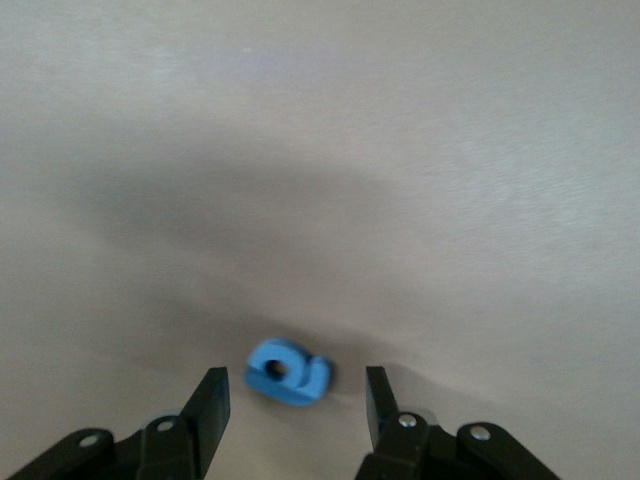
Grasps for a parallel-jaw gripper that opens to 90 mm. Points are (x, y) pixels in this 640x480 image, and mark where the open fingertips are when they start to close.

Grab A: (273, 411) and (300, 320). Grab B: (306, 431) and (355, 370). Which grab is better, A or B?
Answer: A

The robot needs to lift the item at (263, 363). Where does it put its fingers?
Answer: [[267, 410], [311, 324]]

